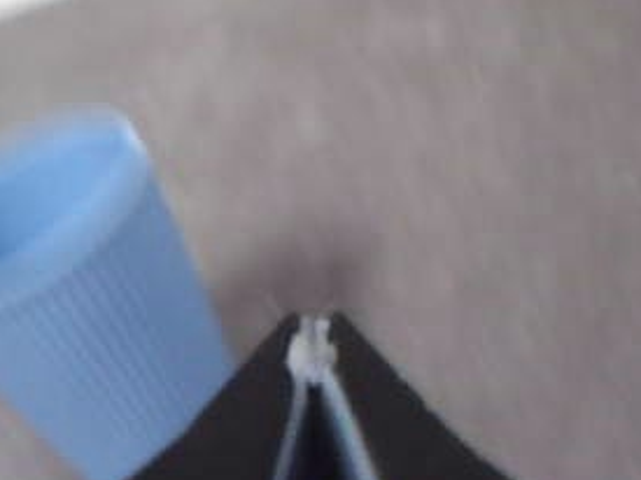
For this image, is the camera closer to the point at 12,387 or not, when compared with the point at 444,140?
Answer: yes
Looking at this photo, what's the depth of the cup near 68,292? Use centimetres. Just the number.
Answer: 29.3
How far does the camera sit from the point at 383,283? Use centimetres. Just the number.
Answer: 40.2
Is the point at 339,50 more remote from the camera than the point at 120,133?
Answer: yes
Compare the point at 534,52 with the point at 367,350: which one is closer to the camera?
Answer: point at 367,350
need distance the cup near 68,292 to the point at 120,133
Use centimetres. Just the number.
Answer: 6.1
